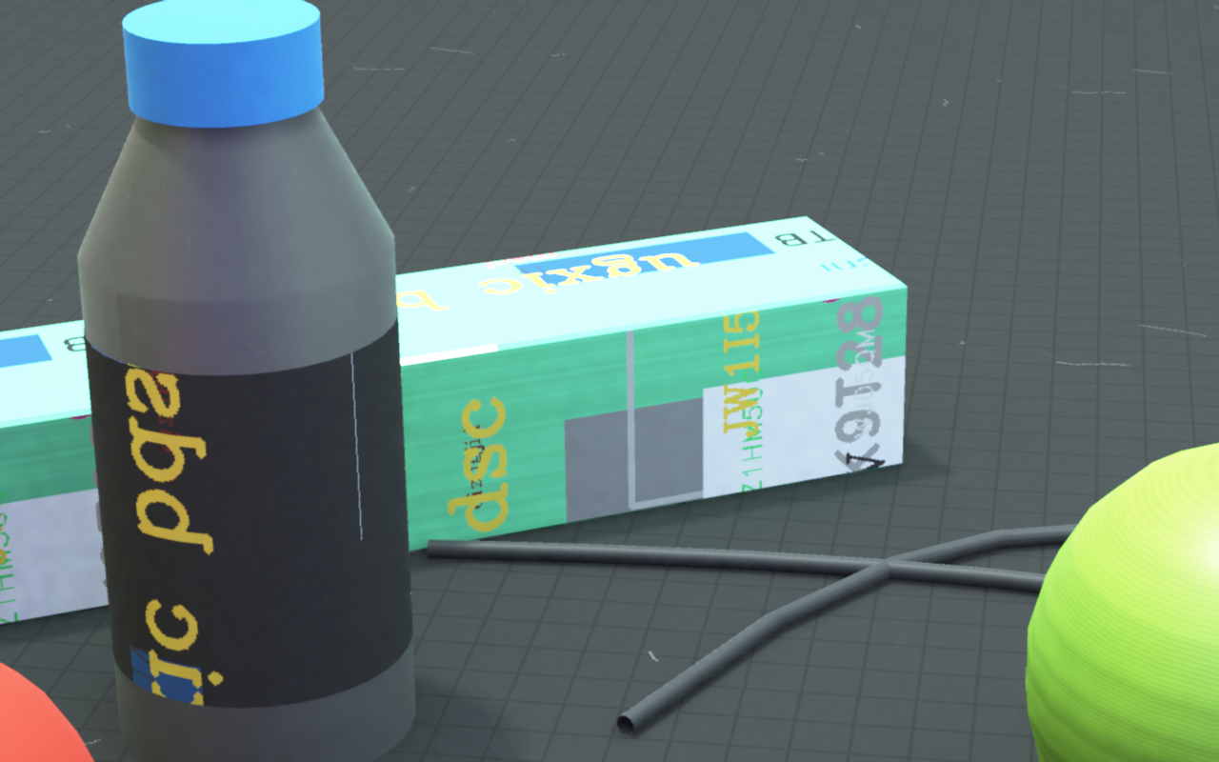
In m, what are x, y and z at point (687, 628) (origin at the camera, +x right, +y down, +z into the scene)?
(0.014, 0.044, 0.499)

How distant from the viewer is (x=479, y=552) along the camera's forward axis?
52.4 cm

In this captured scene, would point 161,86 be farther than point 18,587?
No

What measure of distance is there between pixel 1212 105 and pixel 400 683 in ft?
1.369

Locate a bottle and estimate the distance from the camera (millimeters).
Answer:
(247, 404), 423 millimeters

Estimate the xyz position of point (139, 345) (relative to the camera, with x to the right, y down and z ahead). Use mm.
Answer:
(-72, -5, 423)

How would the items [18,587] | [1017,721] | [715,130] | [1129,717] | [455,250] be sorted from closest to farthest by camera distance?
[1129,717] < [1017,721] < [18,587] < [455,250] < [715,130]

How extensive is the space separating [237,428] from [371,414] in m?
0.023

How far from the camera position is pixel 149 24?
0.423 m

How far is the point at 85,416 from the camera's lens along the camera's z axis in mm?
495

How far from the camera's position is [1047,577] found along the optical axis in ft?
1.339

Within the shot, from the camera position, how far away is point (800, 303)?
0.541m

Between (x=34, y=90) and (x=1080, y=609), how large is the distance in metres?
0.512

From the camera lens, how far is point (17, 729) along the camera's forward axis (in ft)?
1.160

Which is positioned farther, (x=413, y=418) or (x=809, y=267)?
(x=809, y=267)

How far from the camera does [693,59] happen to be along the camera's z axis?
85.0 cm

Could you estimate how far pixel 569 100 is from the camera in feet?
2.661

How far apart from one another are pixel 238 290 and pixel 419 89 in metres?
0.414
